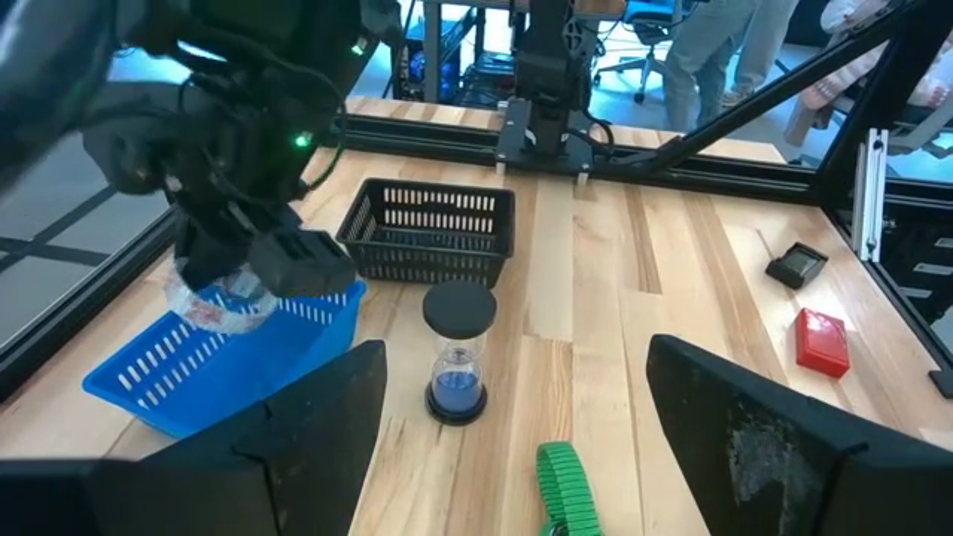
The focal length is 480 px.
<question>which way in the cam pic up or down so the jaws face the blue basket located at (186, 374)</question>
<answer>down</answer>
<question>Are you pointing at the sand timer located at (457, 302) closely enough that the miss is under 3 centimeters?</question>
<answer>nope</answer>
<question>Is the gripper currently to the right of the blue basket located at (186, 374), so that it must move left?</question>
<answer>yep</answer>
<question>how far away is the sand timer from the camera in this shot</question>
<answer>~30.0 centimeters</answer>
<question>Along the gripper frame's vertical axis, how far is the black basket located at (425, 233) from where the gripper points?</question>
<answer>down: 8.0 centimeters</answer>
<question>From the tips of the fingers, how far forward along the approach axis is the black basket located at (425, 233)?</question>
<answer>~40.0 centimeters</answer>
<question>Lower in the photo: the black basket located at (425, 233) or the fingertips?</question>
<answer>the fingertips</answer>
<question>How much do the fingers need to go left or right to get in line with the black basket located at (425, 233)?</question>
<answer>left: 7.0 centimeters</answer>
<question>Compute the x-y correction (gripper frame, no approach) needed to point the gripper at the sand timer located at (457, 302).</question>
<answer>left: 2.4 centimeters and down: 6.5 centimeters</answer>
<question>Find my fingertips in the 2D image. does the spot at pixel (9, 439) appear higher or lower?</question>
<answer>lower</answer>
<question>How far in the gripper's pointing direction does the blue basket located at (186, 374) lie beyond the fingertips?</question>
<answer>~21.0 centimeters</answer>
